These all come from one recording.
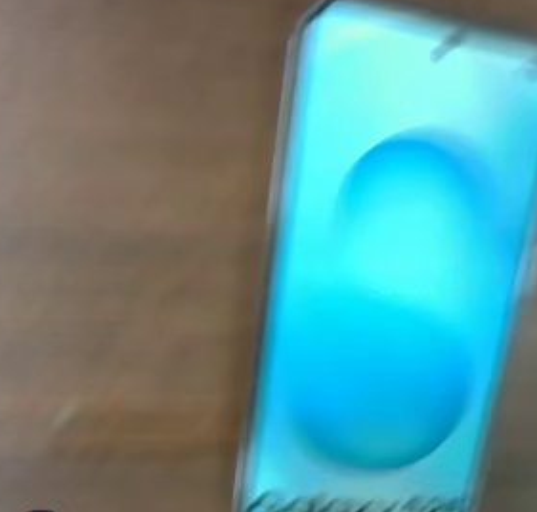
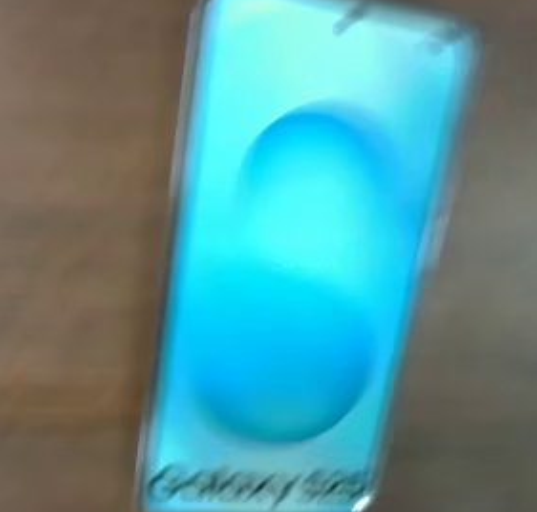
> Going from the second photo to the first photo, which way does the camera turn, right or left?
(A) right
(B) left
(B)
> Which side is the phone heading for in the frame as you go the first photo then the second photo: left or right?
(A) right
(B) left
(B)
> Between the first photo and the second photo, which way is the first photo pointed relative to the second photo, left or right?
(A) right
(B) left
(B)
